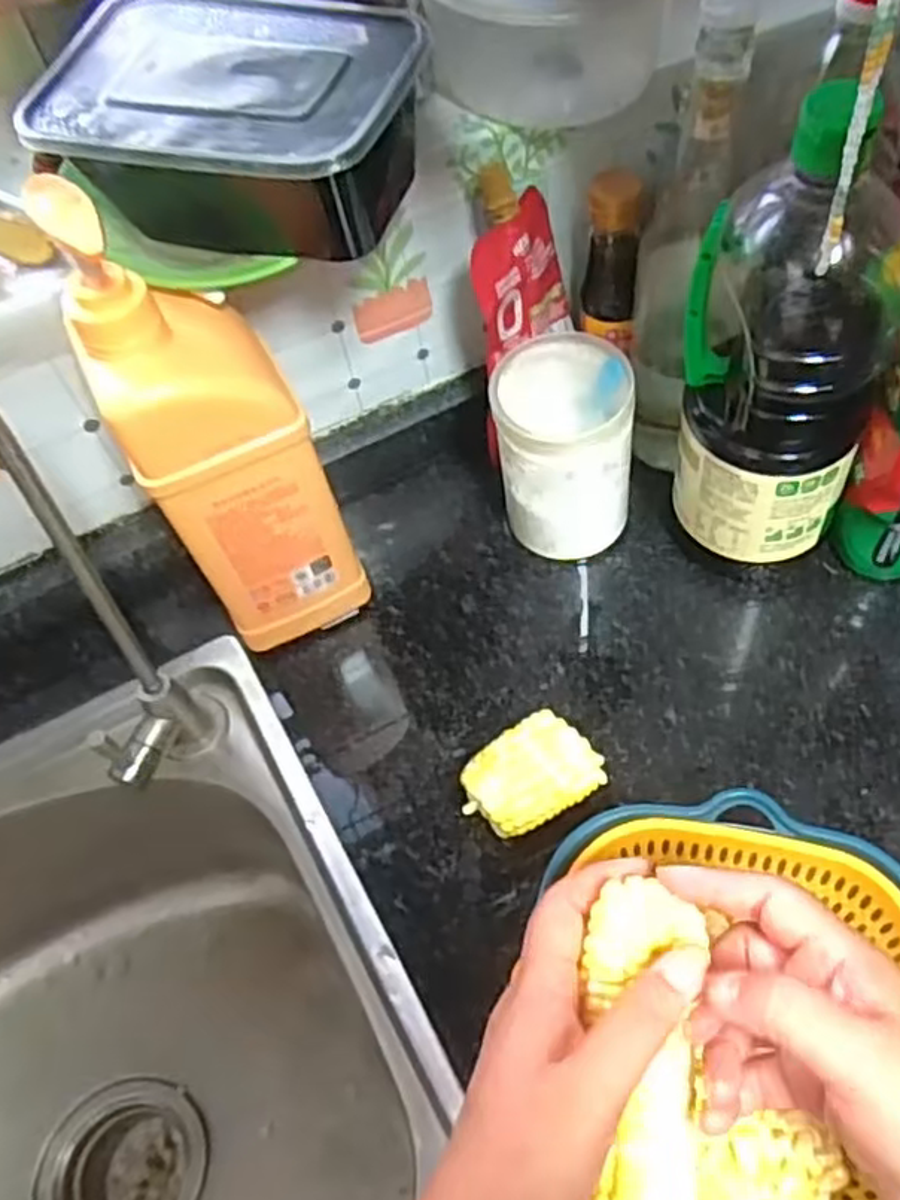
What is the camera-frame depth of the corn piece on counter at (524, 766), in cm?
50.0
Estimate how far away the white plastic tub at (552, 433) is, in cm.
58.1
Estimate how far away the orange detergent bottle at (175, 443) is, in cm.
47.8
